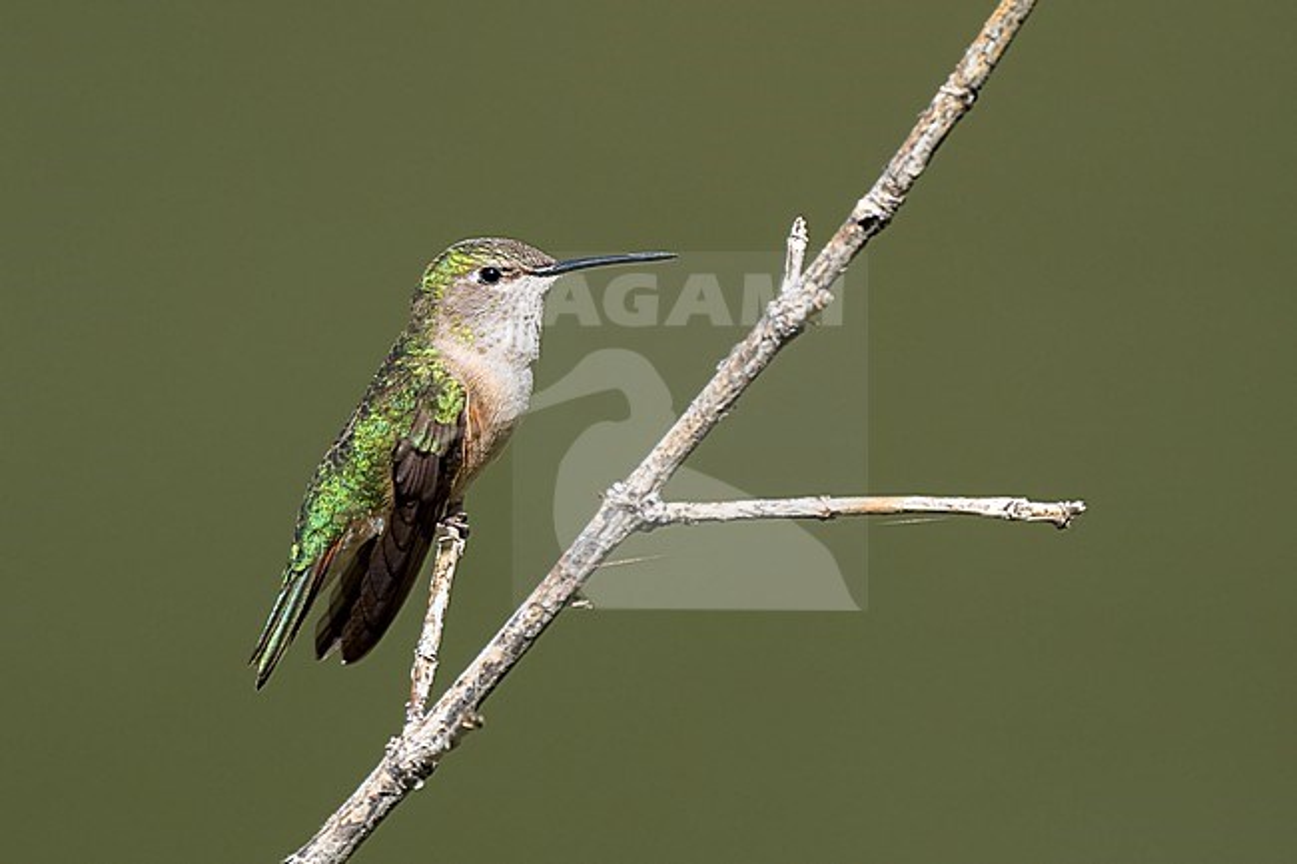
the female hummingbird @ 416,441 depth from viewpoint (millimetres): 332
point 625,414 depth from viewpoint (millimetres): 372
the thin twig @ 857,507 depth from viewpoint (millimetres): 281
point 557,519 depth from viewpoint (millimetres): 375
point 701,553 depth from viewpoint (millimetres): 424
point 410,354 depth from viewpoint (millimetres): 341
